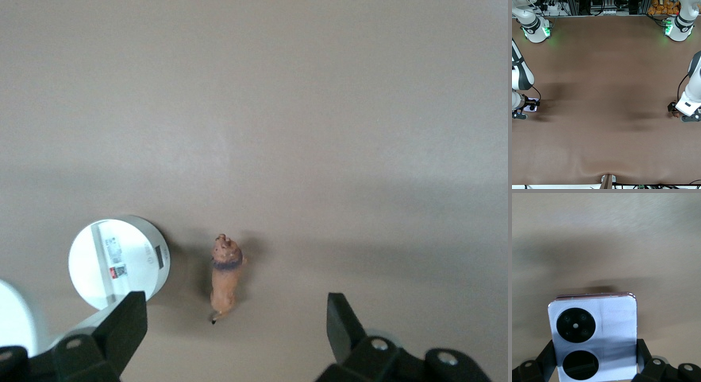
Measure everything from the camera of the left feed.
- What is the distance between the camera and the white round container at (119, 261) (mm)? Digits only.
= 371
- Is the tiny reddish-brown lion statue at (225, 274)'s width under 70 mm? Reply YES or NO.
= YES
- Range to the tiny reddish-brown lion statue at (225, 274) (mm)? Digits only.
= 331
